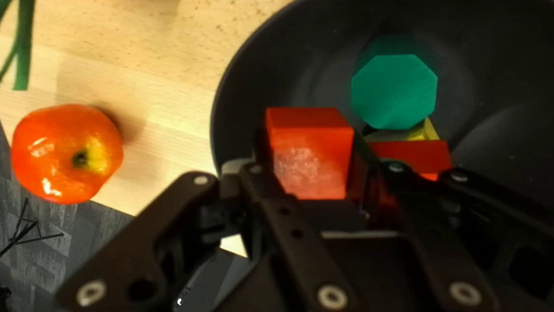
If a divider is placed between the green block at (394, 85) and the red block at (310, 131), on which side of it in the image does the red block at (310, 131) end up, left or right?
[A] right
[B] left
B

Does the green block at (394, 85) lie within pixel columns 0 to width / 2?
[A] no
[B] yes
A

